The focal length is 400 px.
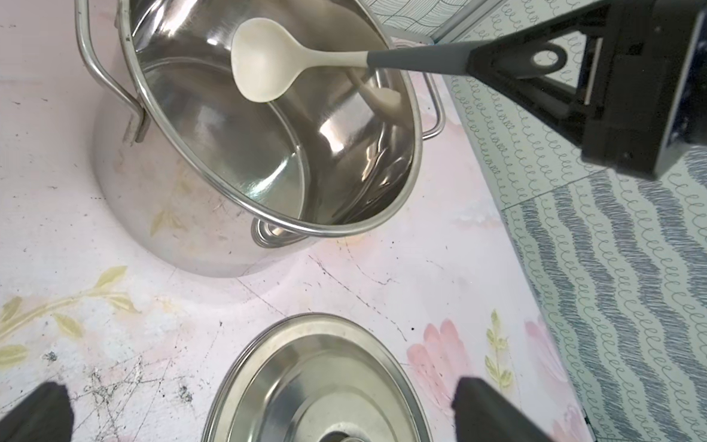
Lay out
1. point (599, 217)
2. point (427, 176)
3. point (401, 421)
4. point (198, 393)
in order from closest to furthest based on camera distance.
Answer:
point (198, 393) → point (401, 421) → point (427, 176) → point (599, 217)

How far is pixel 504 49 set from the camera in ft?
0.79

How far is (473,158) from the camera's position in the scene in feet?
2.50

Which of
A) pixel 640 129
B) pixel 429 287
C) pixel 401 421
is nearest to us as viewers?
pixel 640 129

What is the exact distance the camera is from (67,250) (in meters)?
0.29

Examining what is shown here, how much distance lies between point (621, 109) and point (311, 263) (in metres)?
0.33

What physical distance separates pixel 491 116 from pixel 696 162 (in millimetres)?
286

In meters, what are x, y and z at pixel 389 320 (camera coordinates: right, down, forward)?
(0.036, 0.107, 0.510)

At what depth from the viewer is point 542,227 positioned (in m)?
0.79

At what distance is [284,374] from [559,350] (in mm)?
571

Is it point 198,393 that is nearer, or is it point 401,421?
point 198,393

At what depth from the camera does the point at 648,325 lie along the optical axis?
70.7 cm

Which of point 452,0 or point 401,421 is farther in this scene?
point 452,0

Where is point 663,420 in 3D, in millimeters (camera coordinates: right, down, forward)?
(416, 254, 710)

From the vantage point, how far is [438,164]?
27.06 inches

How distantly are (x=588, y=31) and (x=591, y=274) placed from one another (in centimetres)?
62.2

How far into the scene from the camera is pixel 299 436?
37.7cm

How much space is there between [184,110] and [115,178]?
136 mm

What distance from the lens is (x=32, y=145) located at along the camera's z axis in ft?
0.97

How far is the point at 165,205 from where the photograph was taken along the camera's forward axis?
27.1cm

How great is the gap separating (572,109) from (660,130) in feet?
0.14

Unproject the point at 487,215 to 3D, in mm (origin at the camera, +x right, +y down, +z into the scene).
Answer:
(209, -14, 729)
